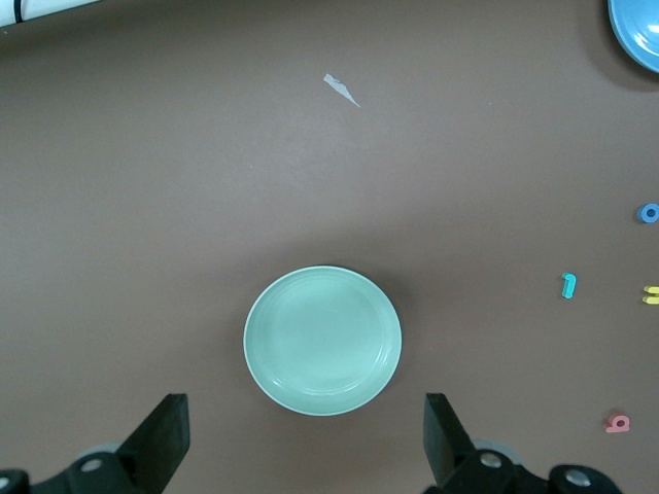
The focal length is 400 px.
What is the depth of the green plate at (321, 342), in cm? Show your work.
Real size ≈ 19.7 cm
Edges: (244, 340), (401, 340)
Apparent size = 401 − 244 = 157 px
Distance = focal length × real size ÷ apparent size = 400 × 19.7 ÷ 157 = 50.2 cm
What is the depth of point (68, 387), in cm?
52.8
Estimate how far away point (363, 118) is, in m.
0.482
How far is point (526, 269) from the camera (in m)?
0.519
